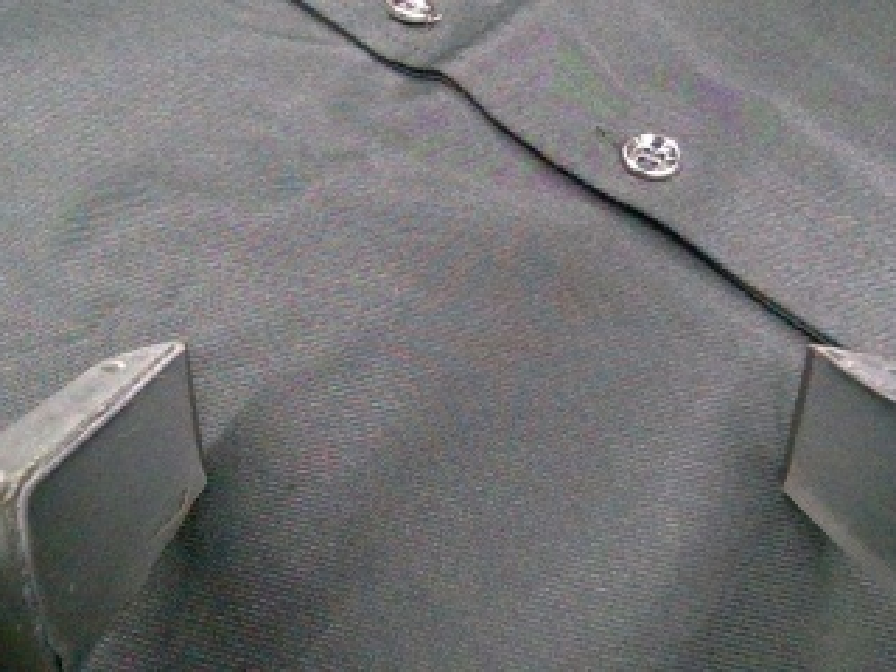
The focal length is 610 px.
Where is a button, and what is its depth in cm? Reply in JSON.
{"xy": [651, 155], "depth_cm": 12.0}
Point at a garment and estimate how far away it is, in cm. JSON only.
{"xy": [306, 186], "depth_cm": 11.8}
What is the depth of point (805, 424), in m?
0.079
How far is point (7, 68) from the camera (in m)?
0.136
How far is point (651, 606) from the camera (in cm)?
8.6
